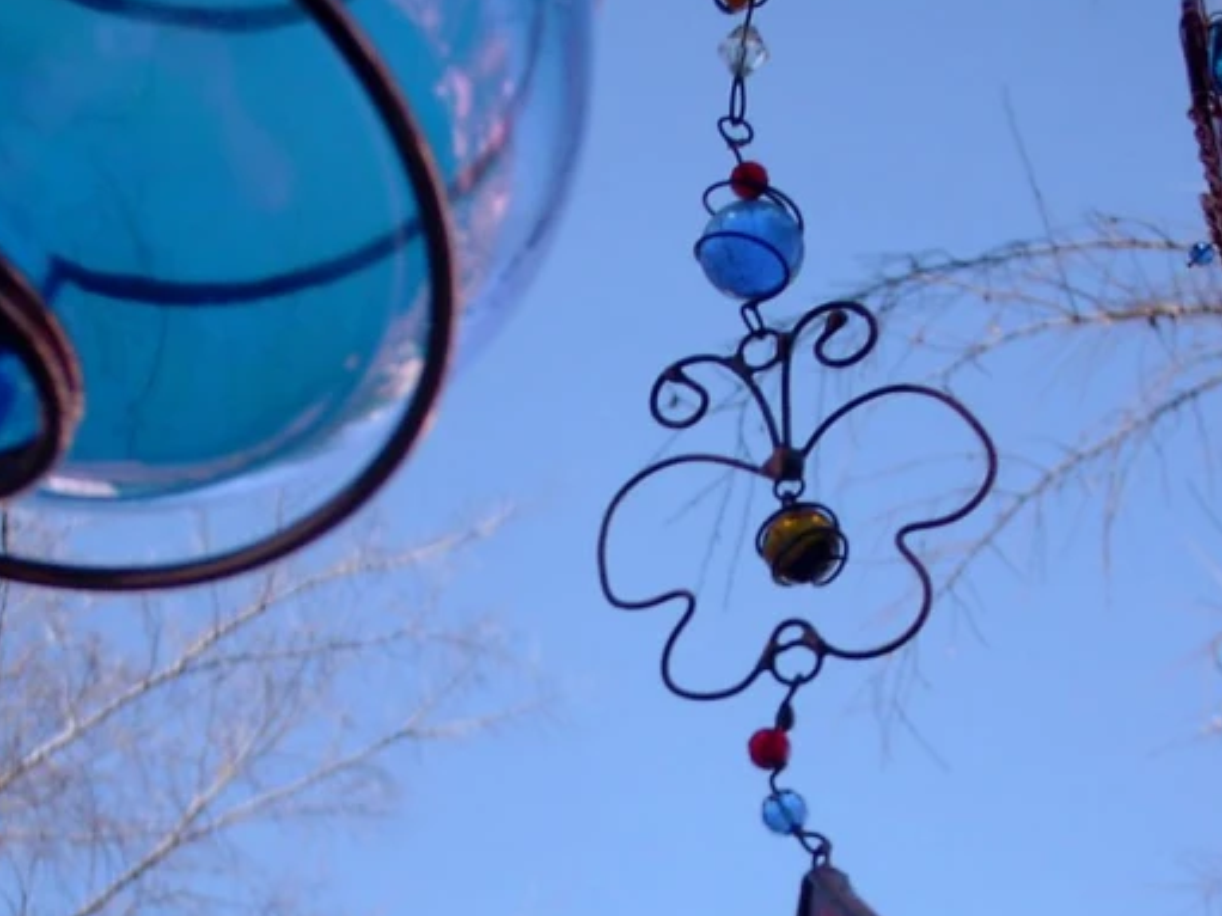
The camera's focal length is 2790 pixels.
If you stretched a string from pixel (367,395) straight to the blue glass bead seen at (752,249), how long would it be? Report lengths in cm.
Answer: The direct distance between pixel (367,395) and the blue glass bead seen at (752,249) works out to 14.1 centimetres.
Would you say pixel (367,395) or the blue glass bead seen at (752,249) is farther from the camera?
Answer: Depth comparison of pixel (367,395) and the blue glass bead seen at (752,249): the farther is the blue glass bead seen at (752,249).
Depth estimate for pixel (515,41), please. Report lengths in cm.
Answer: Judging by eye, pixel (515,41) is 28.9 centimetres from the camera.
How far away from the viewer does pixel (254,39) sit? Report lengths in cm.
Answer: The estimated depth of pixel (254,39) from the camera is 27.5 centimetres.
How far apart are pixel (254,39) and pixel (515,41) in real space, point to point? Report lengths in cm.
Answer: Pixel (254,39) and pixel (515,41) sit about 2.9 centimetres from each other.
